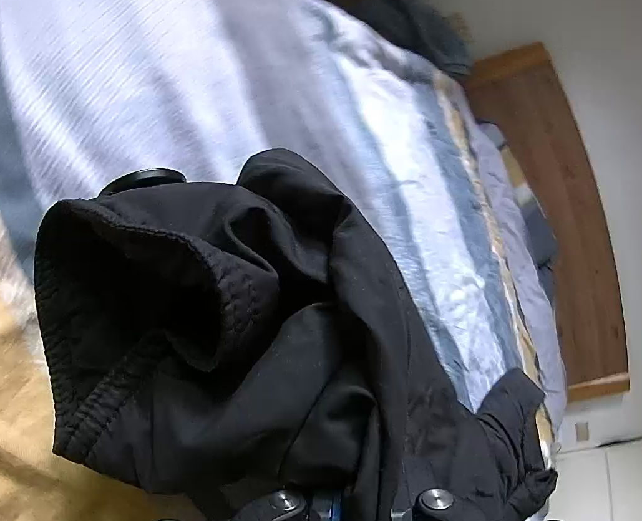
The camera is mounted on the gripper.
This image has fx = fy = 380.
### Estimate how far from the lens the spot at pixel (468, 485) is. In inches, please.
12.9 inches

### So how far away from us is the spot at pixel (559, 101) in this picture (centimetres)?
137.6 centimetres

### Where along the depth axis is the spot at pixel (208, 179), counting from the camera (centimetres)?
23.1 centimetres

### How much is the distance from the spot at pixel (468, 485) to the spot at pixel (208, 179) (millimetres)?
373 millimetres

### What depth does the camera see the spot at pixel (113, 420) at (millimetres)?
89 millimetres

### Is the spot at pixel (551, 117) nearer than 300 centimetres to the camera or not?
yes

